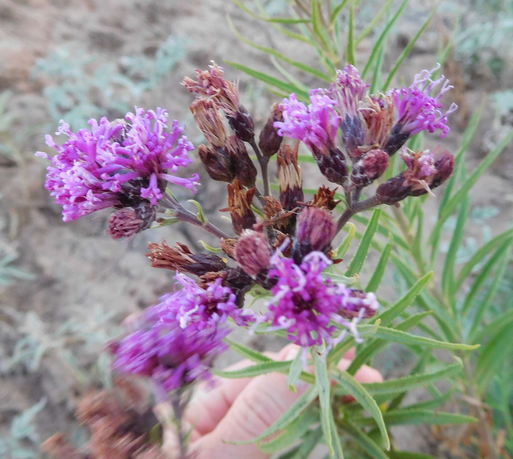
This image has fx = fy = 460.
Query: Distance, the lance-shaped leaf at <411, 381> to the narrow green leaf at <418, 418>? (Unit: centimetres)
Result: 2.8
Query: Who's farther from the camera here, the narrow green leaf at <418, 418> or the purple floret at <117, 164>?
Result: narrow green leaf
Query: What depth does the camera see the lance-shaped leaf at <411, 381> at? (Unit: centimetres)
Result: 11.6
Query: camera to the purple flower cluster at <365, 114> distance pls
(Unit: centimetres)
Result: 10.1
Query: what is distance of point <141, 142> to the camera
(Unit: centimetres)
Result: 9.9
